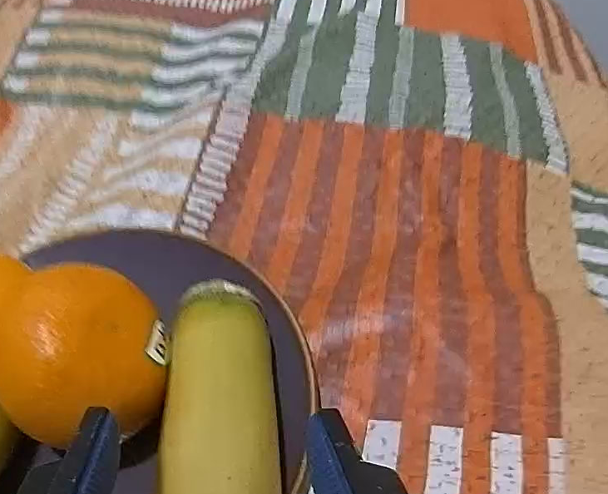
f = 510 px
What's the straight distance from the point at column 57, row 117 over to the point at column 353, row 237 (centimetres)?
23.1 cm
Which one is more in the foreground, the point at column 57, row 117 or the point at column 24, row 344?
the point at column 24, row 344
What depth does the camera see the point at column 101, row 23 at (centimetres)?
36.9 cm
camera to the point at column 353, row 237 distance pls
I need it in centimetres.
26.1 cm
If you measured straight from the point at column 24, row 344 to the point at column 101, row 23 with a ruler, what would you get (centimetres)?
32.0 cm
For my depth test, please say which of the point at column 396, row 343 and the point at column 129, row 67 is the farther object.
the point at column 129, row 67
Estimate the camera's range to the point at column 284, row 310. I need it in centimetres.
20.0 cm
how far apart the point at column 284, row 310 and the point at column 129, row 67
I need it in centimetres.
25.3 cm
